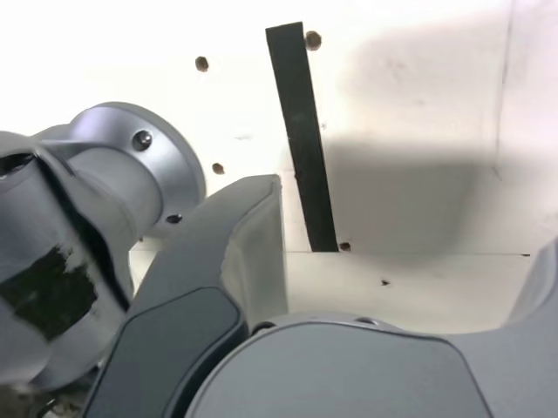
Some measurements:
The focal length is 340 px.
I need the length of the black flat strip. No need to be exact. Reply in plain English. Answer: Roughly 15 centimeters at its longest.
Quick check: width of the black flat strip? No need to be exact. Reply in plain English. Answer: I'd estimate 2 centimeters.
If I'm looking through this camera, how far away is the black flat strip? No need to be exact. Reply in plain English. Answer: Approximately 18 centimeters.
